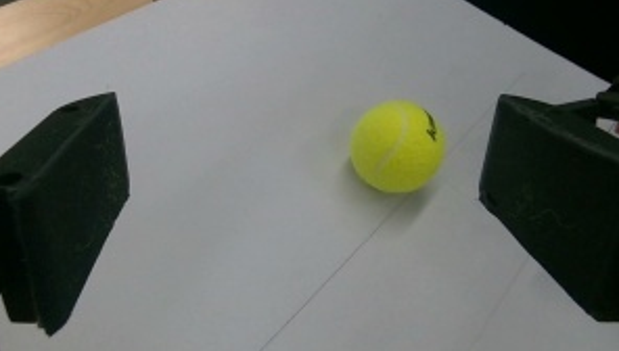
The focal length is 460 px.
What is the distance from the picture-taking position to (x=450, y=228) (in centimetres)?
34.7

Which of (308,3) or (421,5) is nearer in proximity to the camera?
(308,3)

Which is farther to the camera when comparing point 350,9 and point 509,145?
point 350,9

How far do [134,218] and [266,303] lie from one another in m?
0.104

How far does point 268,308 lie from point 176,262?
0.065 m

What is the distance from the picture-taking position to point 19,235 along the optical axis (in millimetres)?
64

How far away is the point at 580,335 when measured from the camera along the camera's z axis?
1.052 ft

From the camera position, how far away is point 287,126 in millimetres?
370

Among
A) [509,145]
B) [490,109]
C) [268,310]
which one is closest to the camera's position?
[509,145]

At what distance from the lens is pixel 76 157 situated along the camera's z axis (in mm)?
77

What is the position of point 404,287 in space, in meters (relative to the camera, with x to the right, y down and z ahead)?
(0.063, 0.075, 0.312)

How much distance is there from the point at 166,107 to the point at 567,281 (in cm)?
32.5

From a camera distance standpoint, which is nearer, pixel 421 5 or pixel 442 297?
pixel 442 297

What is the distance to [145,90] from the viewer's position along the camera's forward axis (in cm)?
36.1

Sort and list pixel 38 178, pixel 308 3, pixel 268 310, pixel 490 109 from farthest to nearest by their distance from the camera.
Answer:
pixel 308 3 > pixel 490 109 > pixel 268 310 > pixel 38 178

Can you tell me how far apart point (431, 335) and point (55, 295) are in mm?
266

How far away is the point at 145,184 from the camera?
0.312m

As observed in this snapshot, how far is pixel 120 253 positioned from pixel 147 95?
0.461 ft

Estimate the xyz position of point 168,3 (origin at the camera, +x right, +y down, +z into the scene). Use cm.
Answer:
(-13.9, -17.0, 43.0)

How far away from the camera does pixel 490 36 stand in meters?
0.503

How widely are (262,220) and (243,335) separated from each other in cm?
7.9

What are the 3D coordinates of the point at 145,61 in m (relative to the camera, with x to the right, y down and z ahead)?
(-0.143, -0.099, 0.380)

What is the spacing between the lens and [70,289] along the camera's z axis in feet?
0.253
